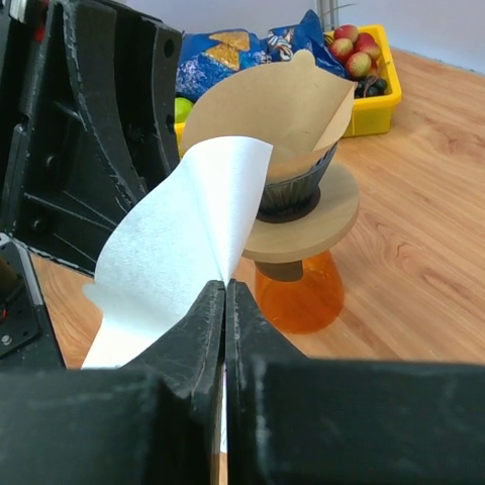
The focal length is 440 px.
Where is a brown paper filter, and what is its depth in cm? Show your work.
Location: (282, 103)
Edge pixels: (212, 88), (339, 136)
Apparent size = √((339 − 212)² + (136 − 88)²) = 136 px
Actual size ≈ 9.6 cm
Depth = focal length × actual size ÷ apparent size = 440 × 9.6 ÷ 136 = 31.1 cm
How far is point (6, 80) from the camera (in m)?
0.16
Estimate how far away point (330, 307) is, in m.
0.42
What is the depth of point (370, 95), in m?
0.59
